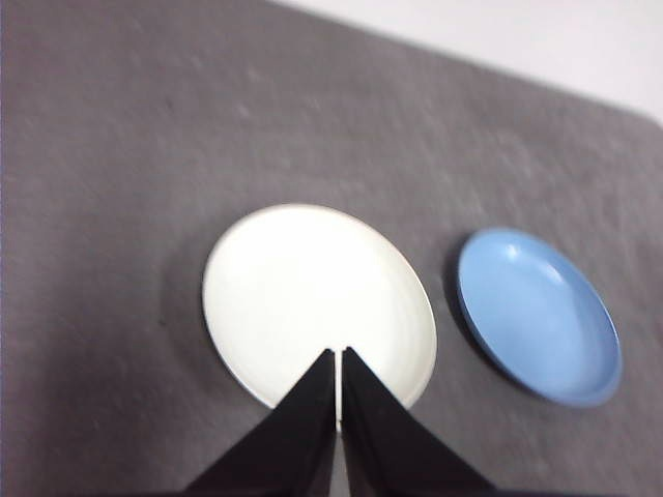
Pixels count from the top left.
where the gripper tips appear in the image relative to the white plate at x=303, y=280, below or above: below
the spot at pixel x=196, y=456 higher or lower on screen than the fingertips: lower
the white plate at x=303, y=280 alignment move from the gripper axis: left by 3 centimetres; down by 10 centimetres
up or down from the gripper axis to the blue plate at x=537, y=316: down
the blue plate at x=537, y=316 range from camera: 52 centimetres
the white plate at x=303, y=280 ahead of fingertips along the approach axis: 27 centimetres
